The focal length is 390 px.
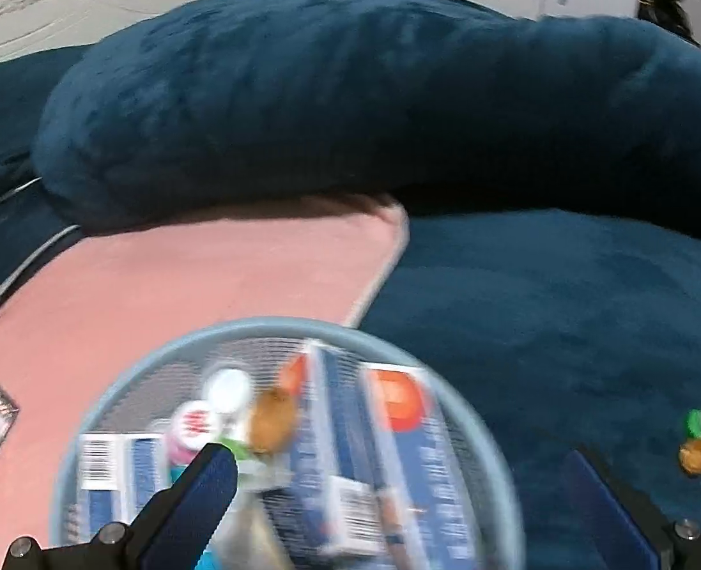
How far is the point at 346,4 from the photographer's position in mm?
406

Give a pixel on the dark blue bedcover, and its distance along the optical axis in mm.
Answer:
[628, 321], 340 mm

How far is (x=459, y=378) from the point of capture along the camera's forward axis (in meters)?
0.295

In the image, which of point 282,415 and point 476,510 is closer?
point 476,510

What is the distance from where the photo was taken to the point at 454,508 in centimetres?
15.3

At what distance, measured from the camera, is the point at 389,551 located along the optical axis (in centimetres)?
14.1

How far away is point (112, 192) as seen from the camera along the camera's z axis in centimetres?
46.6

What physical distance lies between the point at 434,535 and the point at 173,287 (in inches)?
14.31

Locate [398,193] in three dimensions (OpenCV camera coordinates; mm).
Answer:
(61, -123, 512)

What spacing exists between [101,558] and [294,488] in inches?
4.94

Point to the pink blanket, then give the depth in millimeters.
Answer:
[183,294], 391 millimeters

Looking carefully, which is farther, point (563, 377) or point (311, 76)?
point (311, 76)

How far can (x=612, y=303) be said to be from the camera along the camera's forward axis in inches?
14.25

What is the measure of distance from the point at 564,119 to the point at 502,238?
171 mm

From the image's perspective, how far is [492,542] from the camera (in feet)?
0.480

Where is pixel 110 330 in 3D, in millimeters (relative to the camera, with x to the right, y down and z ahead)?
(-253, 37, 354)

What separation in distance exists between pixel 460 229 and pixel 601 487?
43.5 centimetres

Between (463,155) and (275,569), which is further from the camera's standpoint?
(463,155)

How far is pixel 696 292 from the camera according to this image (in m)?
0.367
